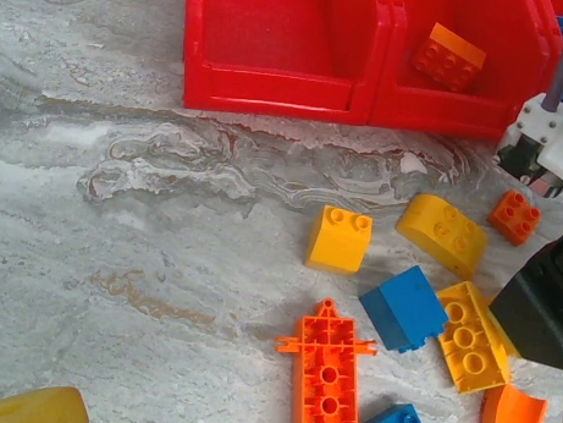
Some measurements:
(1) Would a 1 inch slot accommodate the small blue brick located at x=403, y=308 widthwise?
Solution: No
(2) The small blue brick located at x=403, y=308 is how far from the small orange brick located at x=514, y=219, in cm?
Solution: Looks like 13.6 centimetres.
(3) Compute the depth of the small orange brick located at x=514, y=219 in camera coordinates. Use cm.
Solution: Looks like 35.8 centimetres.
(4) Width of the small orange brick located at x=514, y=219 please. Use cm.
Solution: 3.3 centimetres or so.
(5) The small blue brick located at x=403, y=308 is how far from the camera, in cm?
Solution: It's 28.0 centimetres away.
